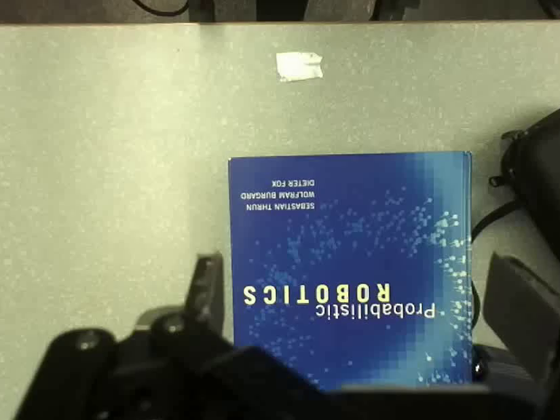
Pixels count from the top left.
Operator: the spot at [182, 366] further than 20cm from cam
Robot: nope
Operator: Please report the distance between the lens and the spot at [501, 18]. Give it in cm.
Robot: 128.5cm
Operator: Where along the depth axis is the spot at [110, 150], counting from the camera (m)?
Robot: 0.461m
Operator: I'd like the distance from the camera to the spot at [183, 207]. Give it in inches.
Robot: 18.3in
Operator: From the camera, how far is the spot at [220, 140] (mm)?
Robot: 463mm
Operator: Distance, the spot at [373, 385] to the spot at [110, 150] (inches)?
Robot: 12.6in
